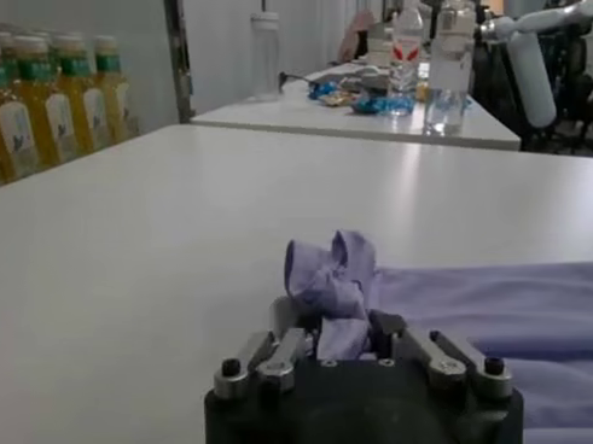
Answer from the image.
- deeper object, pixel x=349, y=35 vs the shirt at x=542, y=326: Pixel x=349, y=35
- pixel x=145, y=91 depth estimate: 846mm
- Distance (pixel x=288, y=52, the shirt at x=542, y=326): 3679mm
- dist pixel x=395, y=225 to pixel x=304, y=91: 891mm
